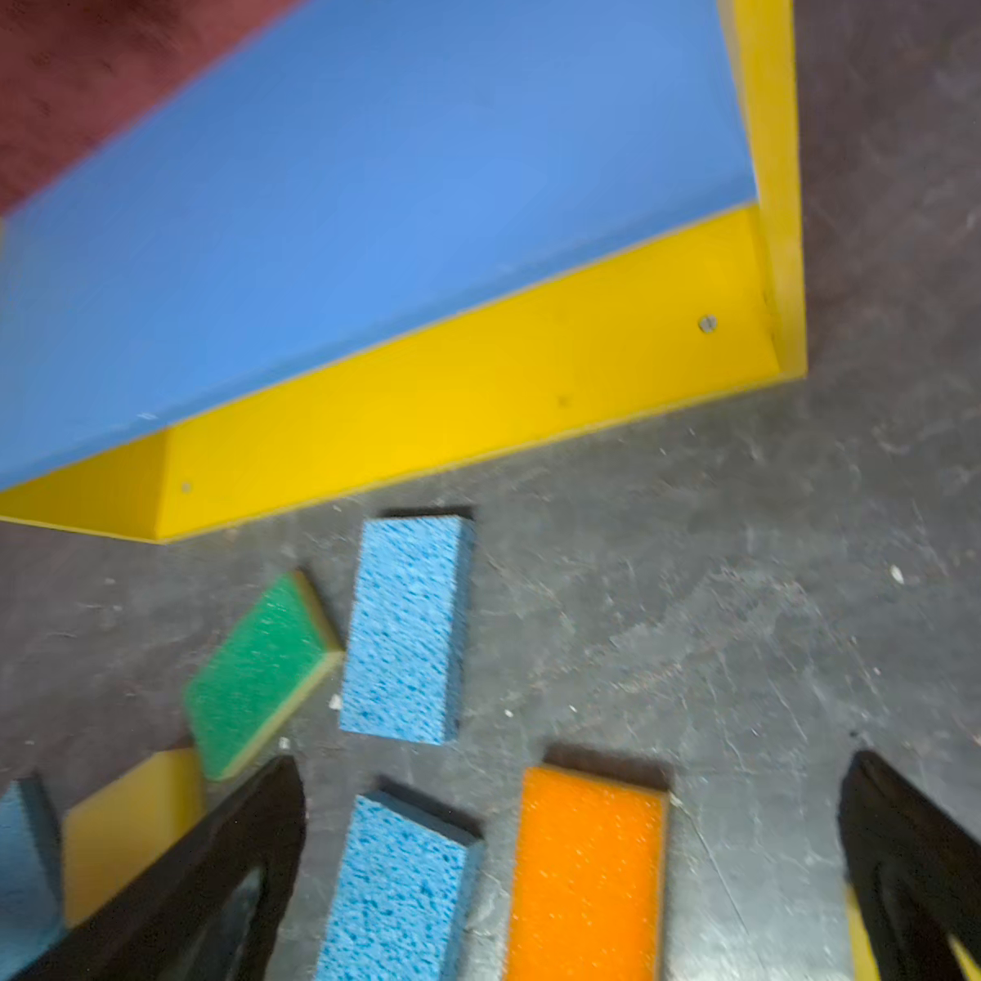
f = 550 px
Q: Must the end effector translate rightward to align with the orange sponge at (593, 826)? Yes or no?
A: Yes.
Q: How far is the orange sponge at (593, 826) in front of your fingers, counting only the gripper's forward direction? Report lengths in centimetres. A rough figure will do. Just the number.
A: 10
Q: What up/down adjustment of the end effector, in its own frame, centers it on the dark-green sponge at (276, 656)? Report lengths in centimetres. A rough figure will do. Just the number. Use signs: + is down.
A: 17
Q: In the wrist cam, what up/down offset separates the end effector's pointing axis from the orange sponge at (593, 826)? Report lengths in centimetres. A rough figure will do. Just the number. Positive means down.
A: 16
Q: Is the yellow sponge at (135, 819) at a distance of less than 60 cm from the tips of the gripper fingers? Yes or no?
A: Yes.
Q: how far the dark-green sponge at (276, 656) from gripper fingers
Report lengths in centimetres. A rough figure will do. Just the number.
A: 33
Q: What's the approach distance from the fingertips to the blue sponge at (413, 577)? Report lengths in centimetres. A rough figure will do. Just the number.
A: 21
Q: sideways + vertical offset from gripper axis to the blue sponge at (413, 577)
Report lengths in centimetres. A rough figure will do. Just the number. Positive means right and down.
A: (-9, 11)
